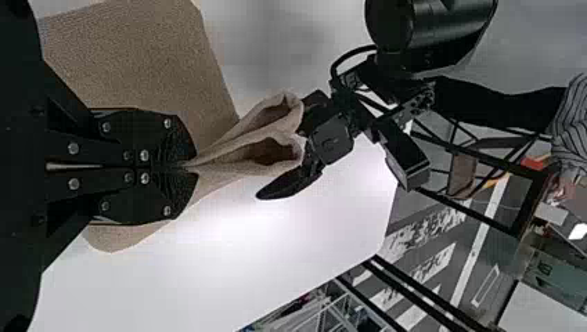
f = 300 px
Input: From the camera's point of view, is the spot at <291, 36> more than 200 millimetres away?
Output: Yes.
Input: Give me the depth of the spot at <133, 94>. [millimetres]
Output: 293 millimetres.
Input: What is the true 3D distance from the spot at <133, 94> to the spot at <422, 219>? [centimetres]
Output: 315 centimetres.
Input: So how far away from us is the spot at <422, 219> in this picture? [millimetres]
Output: 3030 millimetres.
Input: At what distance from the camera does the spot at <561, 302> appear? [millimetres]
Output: 7163 millimetres.
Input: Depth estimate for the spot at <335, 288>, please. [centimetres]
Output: 216 centimetres.
